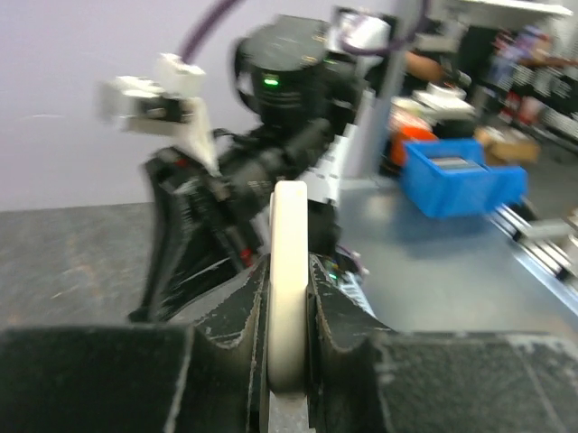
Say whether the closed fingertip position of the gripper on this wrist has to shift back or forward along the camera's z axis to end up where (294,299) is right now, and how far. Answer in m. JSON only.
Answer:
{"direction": "back", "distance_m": 0.045}

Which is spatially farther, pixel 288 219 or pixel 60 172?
pixel 60 172

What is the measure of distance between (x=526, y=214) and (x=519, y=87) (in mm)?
3196

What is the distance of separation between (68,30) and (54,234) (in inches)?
13.34

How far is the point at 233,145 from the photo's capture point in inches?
10.88

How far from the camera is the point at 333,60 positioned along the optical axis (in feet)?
1.063

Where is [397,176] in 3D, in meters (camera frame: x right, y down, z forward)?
(0.261, -0.105, 0.892)

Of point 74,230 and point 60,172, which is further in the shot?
point 60,172

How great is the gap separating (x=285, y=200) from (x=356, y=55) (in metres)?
0.281

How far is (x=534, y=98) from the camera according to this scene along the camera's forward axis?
3.399m

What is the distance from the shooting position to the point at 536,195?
2577mm

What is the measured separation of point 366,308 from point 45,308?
463mm

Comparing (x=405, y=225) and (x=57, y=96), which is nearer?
(x=57, y=96)

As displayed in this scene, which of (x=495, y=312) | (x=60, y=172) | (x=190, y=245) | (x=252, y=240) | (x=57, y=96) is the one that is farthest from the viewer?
(x=60, y=172)

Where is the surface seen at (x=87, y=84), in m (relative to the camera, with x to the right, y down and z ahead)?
(-0.358, -0.232, 0.607)

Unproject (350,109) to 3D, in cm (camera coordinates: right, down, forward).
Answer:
(5.0, -9.6, 31.1)

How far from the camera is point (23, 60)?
565 millimetres

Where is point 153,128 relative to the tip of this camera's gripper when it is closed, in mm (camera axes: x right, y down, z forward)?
(-80, -71, 55)

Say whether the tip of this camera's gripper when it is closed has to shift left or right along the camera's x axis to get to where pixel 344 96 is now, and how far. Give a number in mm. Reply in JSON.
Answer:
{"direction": "right", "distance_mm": 46}

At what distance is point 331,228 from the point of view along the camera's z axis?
0.487 metres

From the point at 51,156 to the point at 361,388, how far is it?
78.1 centimetres

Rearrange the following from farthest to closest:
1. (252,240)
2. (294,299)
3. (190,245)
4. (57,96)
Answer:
(57,96)
(252,240)
(190,245)
(294,299)

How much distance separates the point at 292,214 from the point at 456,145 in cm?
82.2

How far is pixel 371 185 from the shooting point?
0.854 metres

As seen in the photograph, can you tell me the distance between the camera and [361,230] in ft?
2.320

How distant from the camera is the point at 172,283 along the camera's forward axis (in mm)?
262

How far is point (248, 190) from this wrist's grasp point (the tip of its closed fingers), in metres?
0.119
